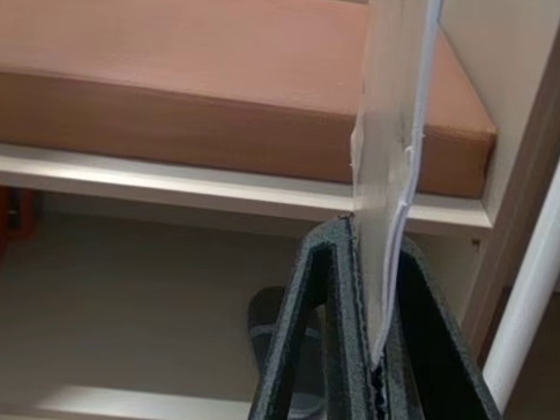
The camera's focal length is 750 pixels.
In this image, the depth of the spot at pixel (479, 293) is roughly 88 centimeters.
In this image, the depth of the spot at pixel (252, 315) is roughly 118 centimeters.
In this image, the depth of the spot at pixel (203, 49) is roughly 93 centimeters.
